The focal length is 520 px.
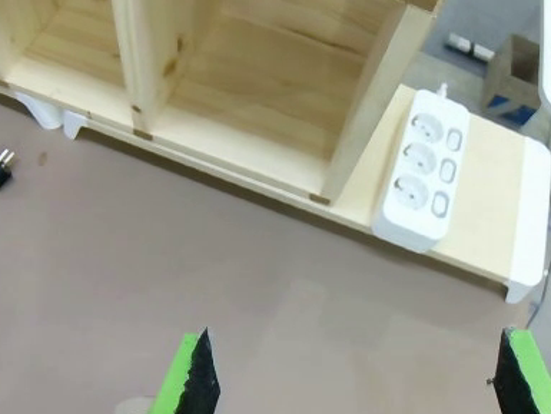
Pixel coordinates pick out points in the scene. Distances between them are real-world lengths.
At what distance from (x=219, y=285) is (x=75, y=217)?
0.569ft

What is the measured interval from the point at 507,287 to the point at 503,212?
0.302 feet

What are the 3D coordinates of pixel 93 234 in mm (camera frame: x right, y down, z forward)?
(-193, 29, 527)

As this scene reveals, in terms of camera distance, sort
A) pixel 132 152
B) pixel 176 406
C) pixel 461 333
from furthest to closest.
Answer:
pixel 132 152, pixel 461 333, pixel 176 406

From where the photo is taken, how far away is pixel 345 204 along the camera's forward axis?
51.7cm

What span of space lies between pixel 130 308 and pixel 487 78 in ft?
5.971

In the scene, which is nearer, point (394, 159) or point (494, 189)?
point (394, 159)

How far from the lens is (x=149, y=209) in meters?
0.546

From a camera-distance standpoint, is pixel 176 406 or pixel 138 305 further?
pixel 138 305

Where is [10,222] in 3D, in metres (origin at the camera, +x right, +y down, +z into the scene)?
(-0.292, 0.018, 0.518)

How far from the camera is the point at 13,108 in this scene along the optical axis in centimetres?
57.2

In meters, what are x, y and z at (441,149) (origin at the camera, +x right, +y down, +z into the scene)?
(0.172, -0.060, 0.517)

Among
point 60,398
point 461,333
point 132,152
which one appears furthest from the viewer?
point 132,152

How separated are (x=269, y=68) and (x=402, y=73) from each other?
0.263 metres

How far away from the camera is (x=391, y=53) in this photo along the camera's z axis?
0.305 metres

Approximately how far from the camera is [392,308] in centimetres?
53.5

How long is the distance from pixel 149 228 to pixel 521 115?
5.324 feet

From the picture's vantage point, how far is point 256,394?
0.482m

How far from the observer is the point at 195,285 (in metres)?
0.519

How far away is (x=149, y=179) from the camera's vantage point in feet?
1.838

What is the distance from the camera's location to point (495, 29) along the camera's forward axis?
206.0 cm

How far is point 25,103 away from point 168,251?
240mm

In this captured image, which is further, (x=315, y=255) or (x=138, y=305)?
(x=315, y=255)
